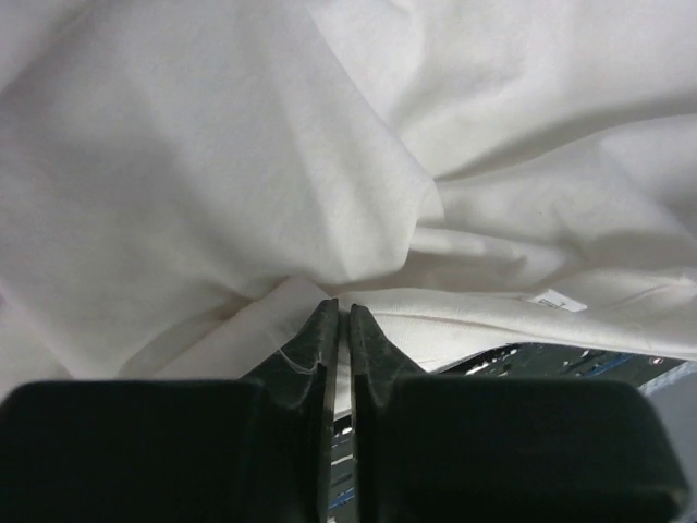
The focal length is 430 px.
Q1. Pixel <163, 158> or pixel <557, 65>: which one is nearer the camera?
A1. pixel <163, 158>

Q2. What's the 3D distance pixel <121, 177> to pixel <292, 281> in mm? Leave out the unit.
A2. 61

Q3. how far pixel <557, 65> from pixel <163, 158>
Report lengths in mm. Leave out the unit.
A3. 136

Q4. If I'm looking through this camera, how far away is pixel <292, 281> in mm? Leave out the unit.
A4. 147

